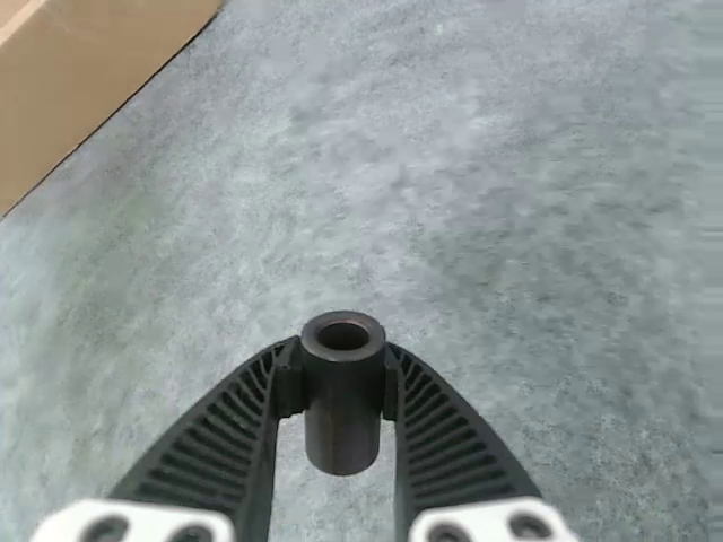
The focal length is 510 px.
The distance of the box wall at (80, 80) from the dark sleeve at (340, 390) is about 244 millimetres.
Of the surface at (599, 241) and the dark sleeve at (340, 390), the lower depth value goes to the dark sleeve at (340, 390).
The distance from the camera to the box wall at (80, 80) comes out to 267 millimetres.
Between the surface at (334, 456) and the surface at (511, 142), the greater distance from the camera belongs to the surface at (511, 142).
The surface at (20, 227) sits 291 millimetres from the camera.
